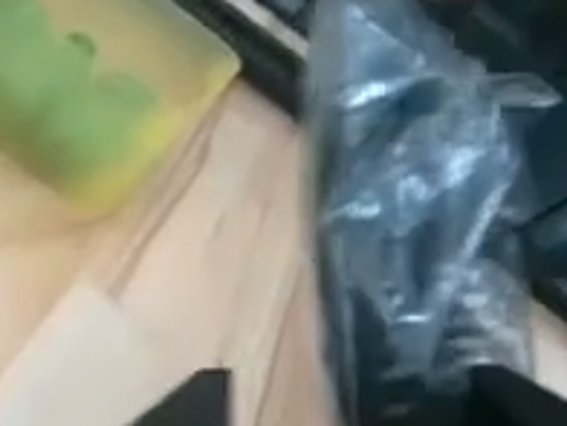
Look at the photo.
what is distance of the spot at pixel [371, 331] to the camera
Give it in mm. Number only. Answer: 104
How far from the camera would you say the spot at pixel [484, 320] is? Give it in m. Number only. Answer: 0.108
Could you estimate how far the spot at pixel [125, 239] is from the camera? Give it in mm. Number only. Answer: 442
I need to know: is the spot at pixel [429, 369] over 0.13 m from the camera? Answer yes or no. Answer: no
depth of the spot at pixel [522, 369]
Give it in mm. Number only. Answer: 109
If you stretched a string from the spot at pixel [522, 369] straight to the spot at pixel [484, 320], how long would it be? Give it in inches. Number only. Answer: 0.3
